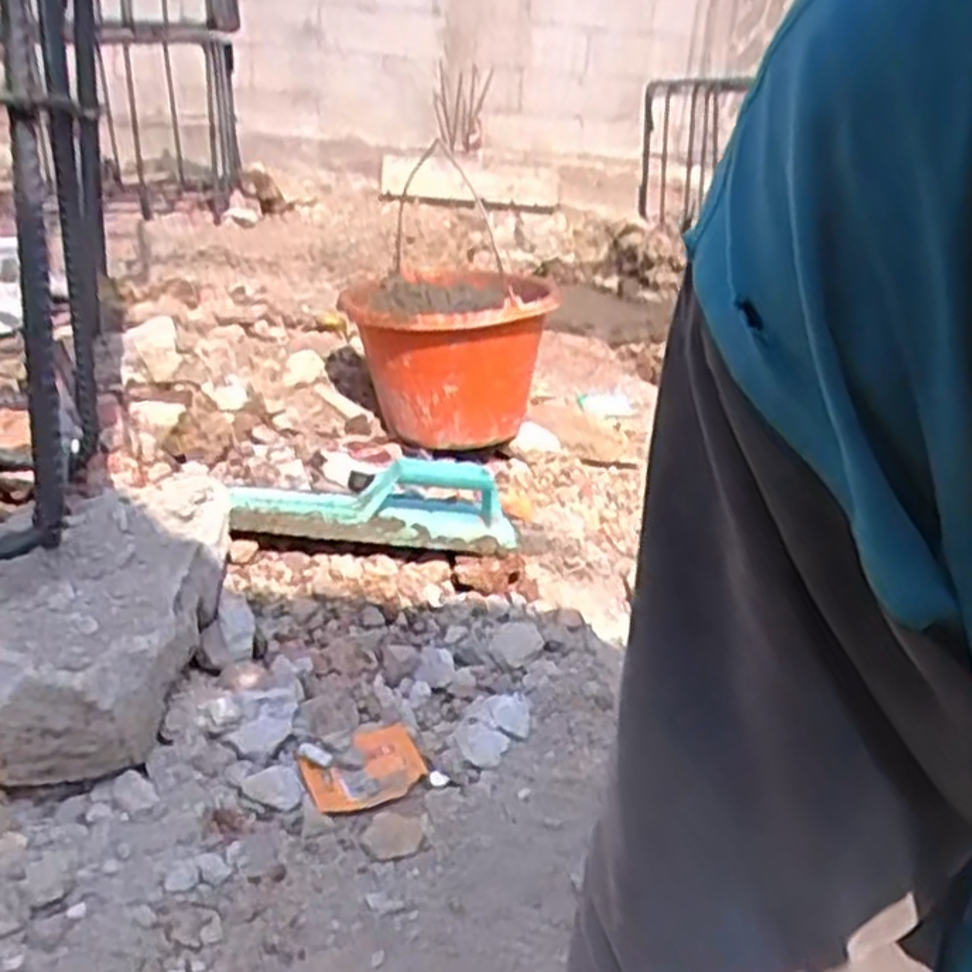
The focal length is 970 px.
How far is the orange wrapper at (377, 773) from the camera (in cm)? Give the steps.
Edge pixels: (310, 796), (418, 747)
True span: about 8.3 cm
Apparent span = sqrt((418 - 310)^2 + (796 - 747)^2) = 119 px
Distance = focal length * true span / apparent span = 970 * 8.3 / 119 = 67.7 cm
